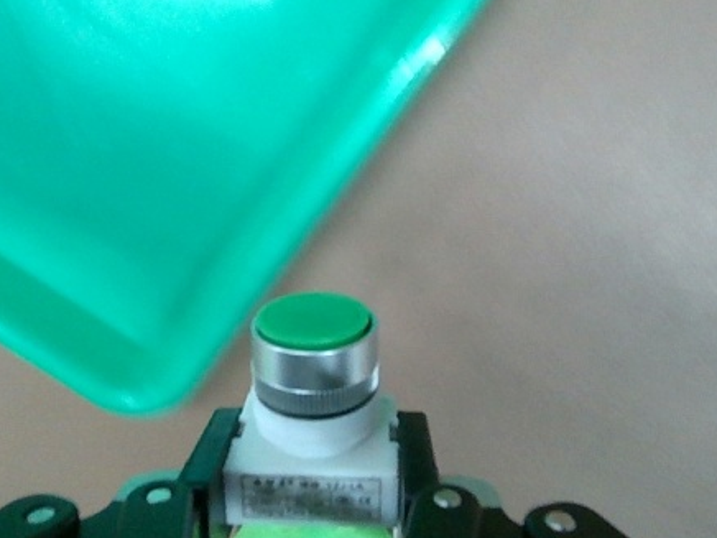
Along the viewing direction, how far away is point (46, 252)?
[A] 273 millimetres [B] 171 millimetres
A

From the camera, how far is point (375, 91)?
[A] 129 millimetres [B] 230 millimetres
B

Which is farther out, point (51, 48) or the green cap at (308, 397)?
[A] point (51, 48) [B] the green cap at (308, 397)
A

